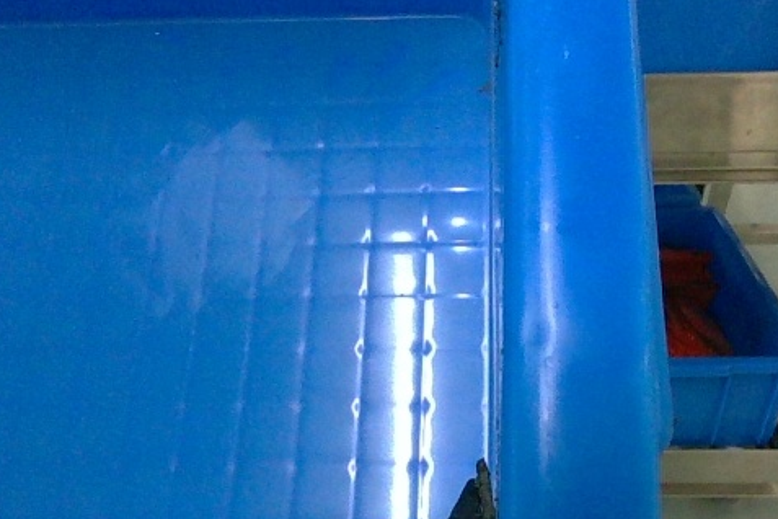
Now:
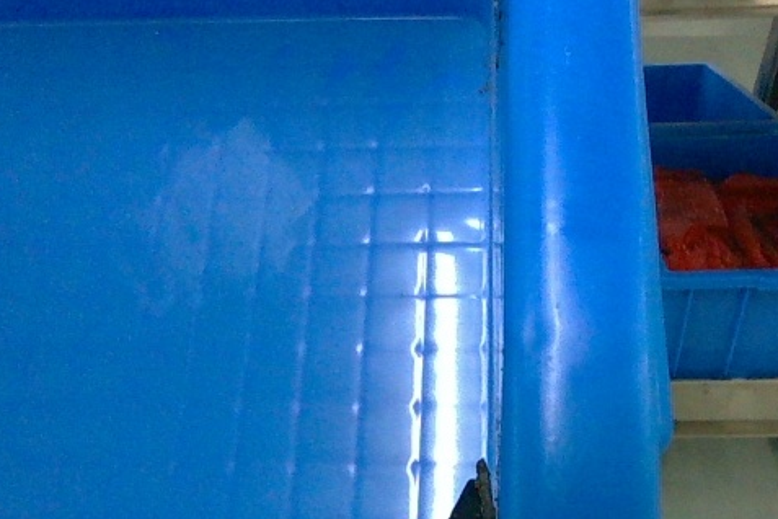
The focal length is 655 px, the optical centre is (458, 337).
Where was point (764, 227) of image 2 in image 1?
[672, 299]
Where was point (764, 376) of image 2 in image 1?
hidden
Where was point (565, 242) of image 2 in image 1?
moved
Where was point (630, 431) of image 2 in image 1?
on the gripper
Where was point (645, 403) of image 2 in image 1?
on the gripper
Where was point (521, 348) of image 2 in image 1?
moved
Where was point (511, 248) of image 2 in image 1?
on the gripper
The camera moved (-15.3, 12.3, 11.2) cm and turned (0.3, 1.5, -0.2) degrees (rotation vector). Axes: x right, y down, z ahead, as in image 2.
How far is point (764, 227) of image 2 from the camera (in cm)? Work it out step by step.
Same point in image 1: (672, 299)
Lens distortion: small
Without the rotation = (672, 299) rotated by (-0.3, -1.5, 0.2) degrees = (653, 303)
Parallax in x = 653 - 764 = -111 px
Pixels from centre = 653 - 458 = 195 px
Depth = (focal length × move right - pixels from centre × move ahead) / parallax = (655 × (-15.3) - 195 × 11.2) / (-111) = (-10021.5 - 2184) / (-111) = -12205.5 / (-111) = 110.0 cm
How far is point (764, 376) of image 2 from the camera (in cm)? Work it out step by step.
Same point in image 1: hidden, so can't triangulate
Depth ≈ 92.9 cm
